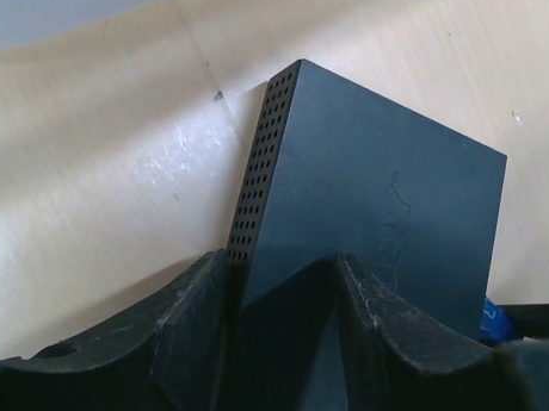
The spot at pixel (6, 319) is at a depth of 13.2 cm.
Of the two, the spot at pixel (464, 384) and the spot at pixel (288, 110), the one nearest the camera is the spot at pixel (464, 384).
The distance between the lens and the spot at pixel (219, 54) is 16.2 cm.
The distance between the camera and the spot at pixel (233, 181) comes out to 16.3 cm.
The distance between the lens and the spot at pixel (544, 168) is 23.2 cm.
The depth of the spot at pixel (332, 367) is 14.6 cm.
distance from the spot at pixel (233, 181) to the spot at pixel (464, 384) is roughly 12.9 cm
